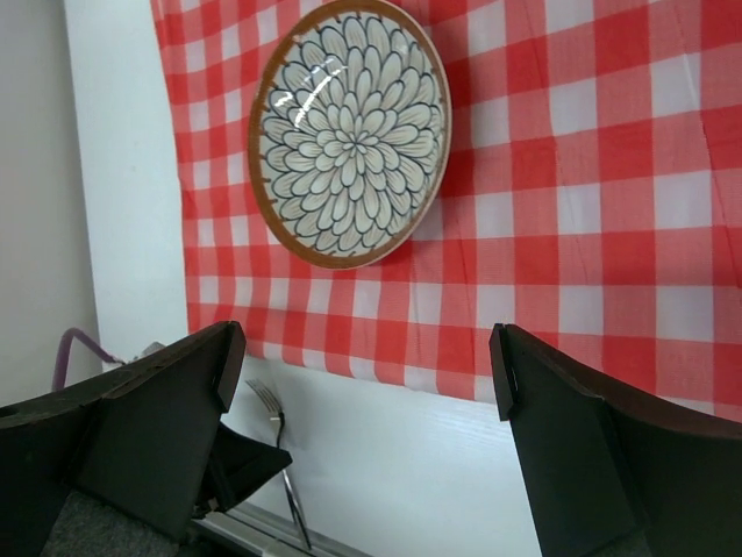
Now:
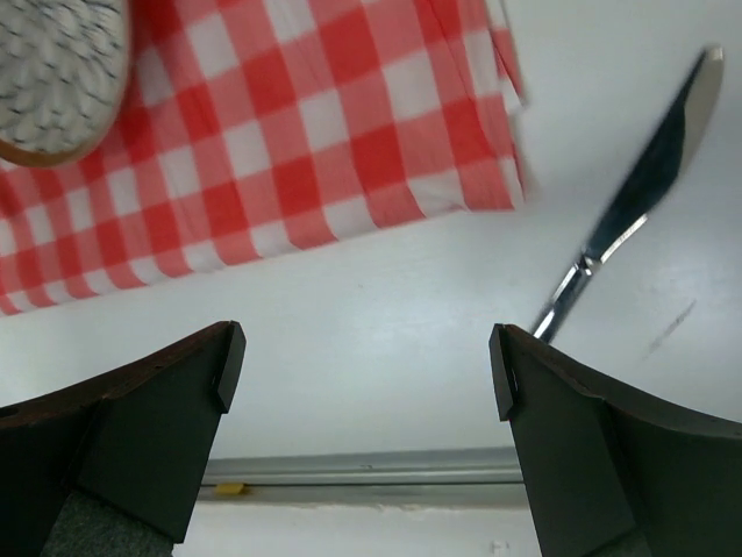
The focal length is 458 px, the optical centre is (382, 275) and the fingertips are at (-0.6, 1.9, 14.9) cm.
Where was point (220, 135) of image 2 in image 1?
[474, 286]
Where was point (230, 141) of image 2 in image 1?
[482, 294]
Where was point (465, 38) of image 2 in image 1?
out of view
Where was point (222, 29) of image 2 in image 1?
[509, 205]
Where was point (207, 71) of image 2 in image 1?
[480, 233]
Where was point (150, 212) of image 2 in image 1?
[384, 325]
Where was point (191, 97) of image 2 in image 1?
[457, 247]
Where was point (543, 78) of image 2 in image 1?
out of view
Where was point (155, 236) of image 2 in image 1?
[381, 346]
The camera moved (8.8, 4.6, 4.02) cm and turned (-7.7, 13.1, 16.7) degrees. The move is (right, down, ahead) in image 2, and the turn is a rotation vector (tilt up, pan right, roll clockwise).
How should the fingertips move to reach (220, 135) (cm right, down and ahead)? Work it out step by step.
Same point in image 1: (474, 286)
Lens distortion: small
Without the rotation = (474, 286) rotated by (7.7, -13.1, -16.7) degrees = (360, 214)
Disparity in x = 360 - 220 = 140 px
Pixels from centre = 360 - 382 = -22 px
Depth = (focal length · move right - pixels from centre · move ahead) / disparity = (458 · 8.8 - (-22) · 4.02) / 140 = (4030.4 - (-88.44)) / 140 = 4118.84 / 140 = 29.4 cm
Right of the camera ≈ -10.5 cm
Down from the camera ≈ -9.1 cm
Offset = (right, down, depth) - fingertips = (-10.5, -9.1, 29.4) - (-0.6, 1.9, 14.9) = (-9.9, -11.0, 14.5) cm
Between the fingers? no
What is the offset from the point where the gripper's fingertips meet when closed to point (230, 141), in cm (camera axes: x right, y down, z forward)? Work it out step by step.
Same point in image 1: (482, 294)
Lens distortion: small
Without the rotation = (482, 294) rotated by (7.7, -13.1, -16.7) degrees = (370, 219)
Disparity in x = 370 - 230 = 140 px
Pixels from centre = 370 - 382 = -12 px
Depth = (focal length · move right - pixels from centre · move ahead) / disparity = (458 · 8.8 - (-12) · 4.02) / 140 = (4030.4 - (-48.24)) / 140 = 4078.64 / 140 = 29.1 cm
Right of the camera = (x - centre x) · depth / focal length = (230 - 382) · 29.1 / 458 = -9.7 cm
Down from the camera = (y - centre y) · depth / focal length = (141 - 275) · 29.1 / 458 = -8.5 cm
Offset = (right, down, depth) - fingertips = (-9.7, -8.5, 29.1) - (-0.6, 1.9, 14.9) = (-9.1, -10.4, 14.2) cm
Between the fingers? no
